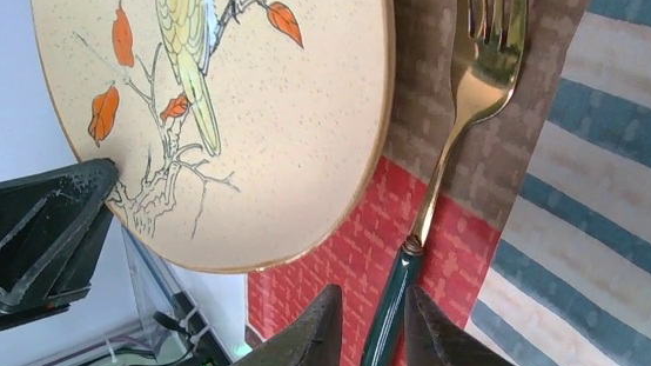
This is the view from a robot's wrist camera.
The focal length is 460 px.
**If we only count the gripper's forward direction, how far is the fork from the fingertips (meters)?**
0.040 meters

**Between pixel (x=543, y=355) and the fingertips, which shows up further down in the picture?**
Pixel (x=543, y=355)

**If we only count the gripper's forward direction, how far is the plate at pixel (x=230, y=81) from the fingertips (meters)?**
0.091 meters

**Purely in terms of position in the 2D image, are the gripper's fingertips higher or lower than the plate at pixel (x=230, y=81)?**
Lower

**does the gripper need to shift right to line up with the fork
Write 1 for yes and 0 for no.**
1

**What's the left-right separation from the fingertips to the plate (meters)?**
Left by 0.059 meters

